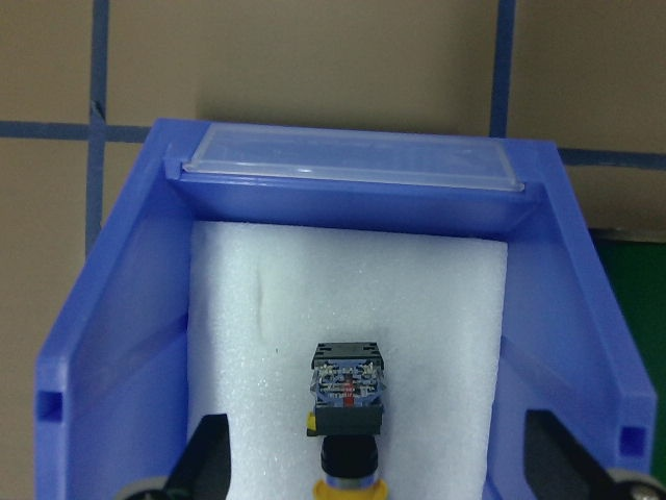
- Is the separation between the point at x=21, y=421 and the camera under 15 centimeters?
A) Yes
B) No
- B
- The point at x=37, y=199: less than 20 centimeters from camera?
A) Yes
B) No
- B
- How far into the scene is the point at x=8, y=50, counting from the camera?
A) 16.7 centimeters
B) 29.2 centimeters
- B
